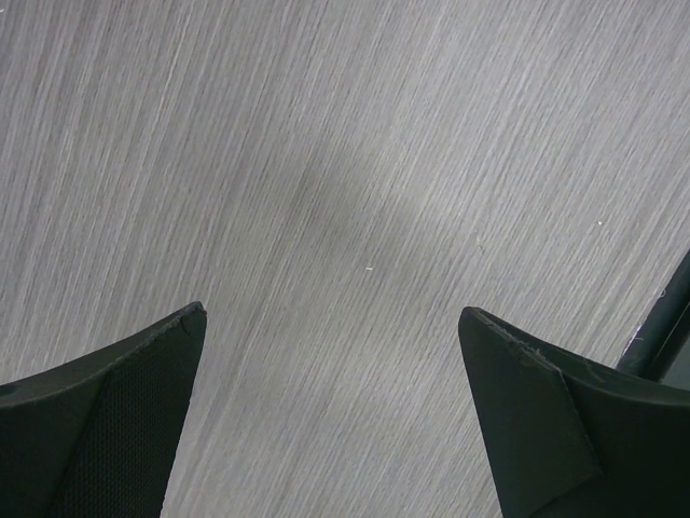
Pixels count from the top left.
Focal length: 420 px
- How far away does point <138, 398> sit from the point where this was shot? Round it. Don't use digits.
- ten centimetres
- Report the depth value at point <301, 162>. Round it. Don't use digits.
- twenty-six centimetres
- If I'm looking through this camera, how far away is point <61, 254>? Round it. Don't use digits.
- twenty-seven centimetres
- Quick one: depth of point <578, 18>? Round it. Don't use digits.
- twenty-four centimetres
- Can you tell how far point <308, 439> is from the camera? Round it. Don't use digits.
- twenty-nine centimetres
